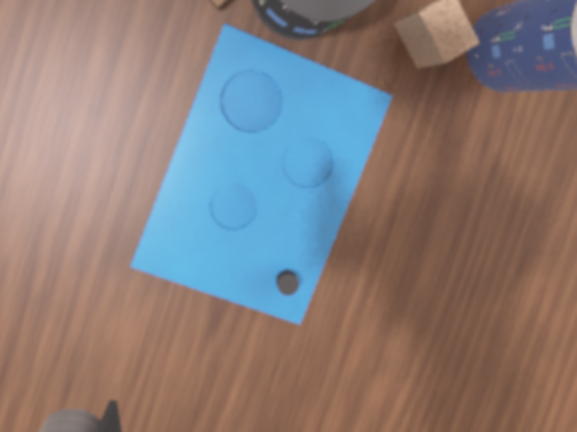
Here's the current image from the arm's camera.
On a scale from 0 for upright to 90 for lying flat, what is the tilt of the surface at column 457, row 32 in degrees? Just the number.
90

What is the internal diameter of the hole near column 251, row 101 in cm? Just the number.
4

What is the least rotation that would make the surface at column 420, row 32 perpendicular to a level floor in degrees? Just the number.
1

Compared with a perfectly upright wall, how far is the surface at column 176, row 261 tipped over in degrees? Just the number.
90

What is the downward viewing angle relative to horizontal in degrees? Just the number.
79

